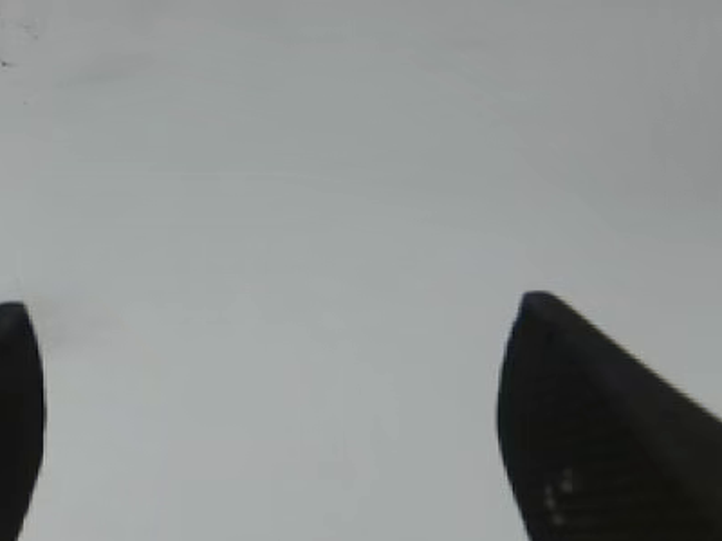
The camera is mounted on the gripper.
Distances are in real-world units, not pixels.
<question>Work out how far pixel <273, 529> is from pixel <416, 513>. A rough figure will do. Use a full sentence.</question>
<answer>In the real scene, pixel <273, 529> and pixel <416, 513> are separated by 0.05 metres, point to point.</answer>
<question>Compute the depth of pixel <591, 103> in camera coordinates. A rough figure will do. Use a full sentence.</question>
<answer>From where the picture was taken, pixel <591, 103> is about 0.40 metres away.</answer>
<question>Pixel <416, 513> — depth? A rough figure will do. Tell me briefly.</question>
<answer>The z-distance from the camera to pixel <416, 513> is 0.31 metres.</answer>
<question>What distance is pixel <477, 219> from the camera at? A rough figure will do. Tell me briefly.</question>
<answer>The camera's distance to pixel <477, 219> comes out to 0.37 metres.</answer>
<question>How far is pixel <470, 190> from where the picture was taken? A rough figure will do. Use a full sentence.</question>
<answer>From where the picture was taken, pixel <470, 190> is about 0.37 metres away.</answer>
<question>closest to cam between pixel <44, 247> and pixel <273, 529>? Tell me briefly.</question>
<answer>Depth-wise, of pixel <44, 247> and pixel <273, 529>, the nearer is pixel <273, 529>.</answer>
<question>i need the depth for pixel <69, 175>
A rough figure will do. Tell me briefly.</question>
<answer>From the lens, pixel <69, 175> is about 0.37 metres away.</answer>
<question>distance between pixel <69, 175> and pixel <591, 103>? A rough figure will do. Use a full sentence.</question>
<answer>A string stretched from pixel <69, 175> to pixel <591, 103> would measure 0.23 metres.</answer>
